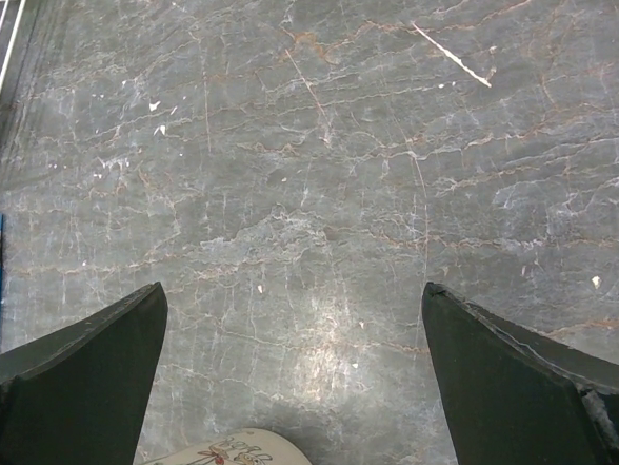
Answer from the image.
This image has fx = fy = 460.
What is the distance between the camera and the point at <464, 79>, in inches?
10.7 inches
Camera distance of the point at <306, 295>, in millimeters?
287 millimeters
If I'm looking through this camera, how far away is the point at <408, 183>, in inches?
10.8 inches
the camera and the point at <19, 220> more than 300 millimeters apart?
yes
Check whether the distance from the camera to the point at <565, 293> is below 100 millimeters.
no
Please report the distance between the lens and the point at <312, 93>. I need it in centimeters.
31.3 centimeters
